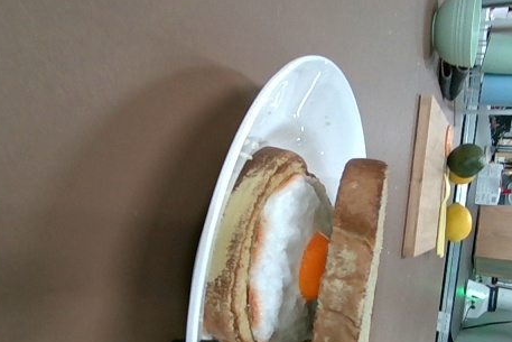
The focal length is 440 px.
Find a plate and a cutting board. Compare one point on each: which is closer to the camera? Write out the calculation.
Plate: at (303, 112), depth ≈ 23.2 cm
Cutting board: at (427, 182), depth ≈ 67.8 cm
Comparison: 23.2 < 67.8
Closer to the camera: plate
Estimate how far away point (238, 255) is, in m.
0.17
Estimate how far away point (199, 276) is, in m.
0.14
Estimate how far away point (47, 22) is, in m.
0.13
